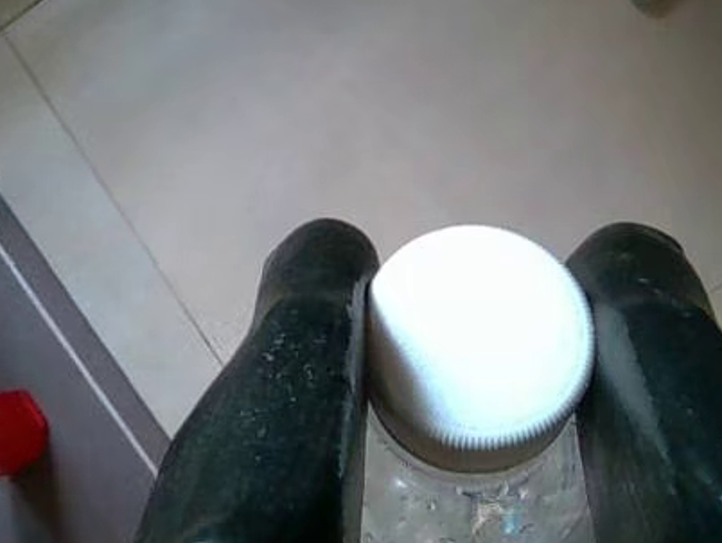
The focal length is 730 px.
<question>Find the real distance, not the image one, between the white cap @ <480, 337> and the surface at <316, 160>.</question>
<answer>Approx. 60.3 cm</answer>
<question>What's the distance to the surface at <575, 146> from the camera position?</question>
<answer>Approx. 64.3 cm</answer>
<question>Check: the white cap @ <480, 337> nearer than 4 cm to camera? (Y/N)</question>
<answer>N</answer>
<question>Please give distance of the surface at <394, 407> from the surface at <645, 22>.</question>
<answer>Approx. 65.5 cm</answer>
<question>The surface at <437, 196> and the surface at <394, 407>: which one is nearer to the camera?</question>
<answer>The surface at <394, 407></answer>
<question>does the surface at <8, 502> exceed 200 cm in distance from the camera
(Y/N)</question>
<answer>N</answer>
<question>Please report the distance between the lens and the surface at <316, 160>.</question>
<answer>Approx. 67.0 cm</answer>
